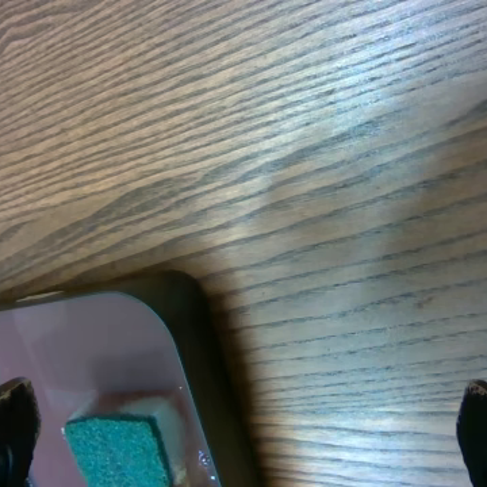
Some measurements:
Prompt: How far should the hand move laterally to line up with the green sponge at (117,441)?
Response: Close to 0.062 metres to the left.

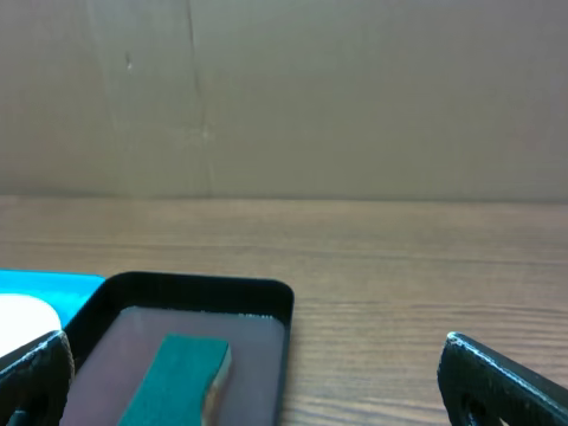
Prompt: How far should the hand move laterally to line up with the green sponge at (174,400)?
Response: Close to 0.054 metres to the left.

